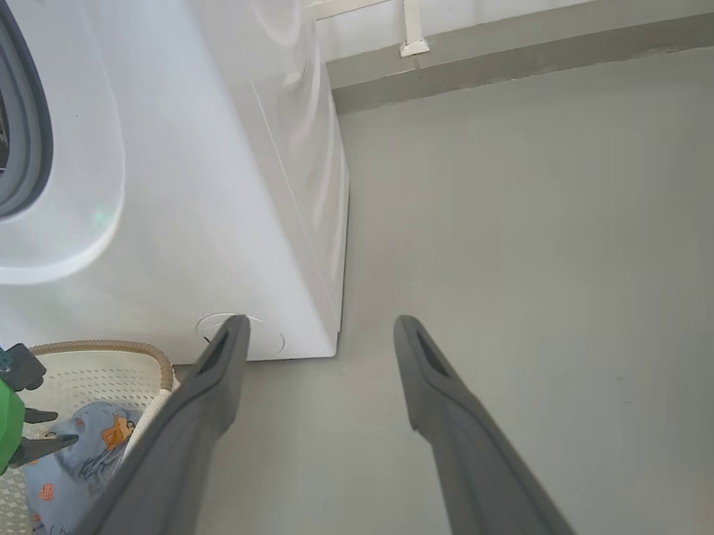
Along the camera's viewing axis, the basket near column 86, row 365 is 41 centimetres out.
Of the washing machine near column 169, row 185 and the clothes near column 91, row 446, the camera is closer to the washing machine.
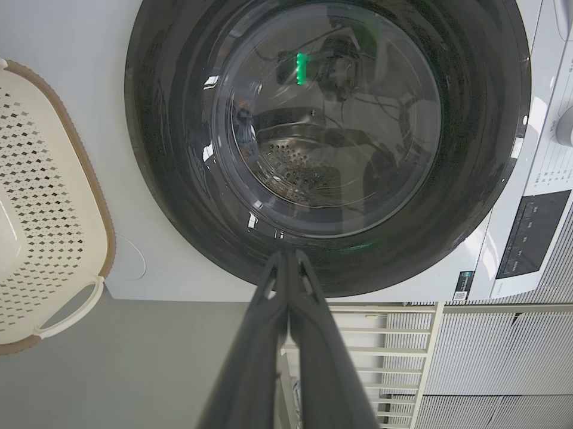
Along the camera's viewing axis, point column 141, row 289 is 55 centimetres out.
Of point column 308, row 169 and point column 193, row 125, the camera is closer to point column 193, row 125.
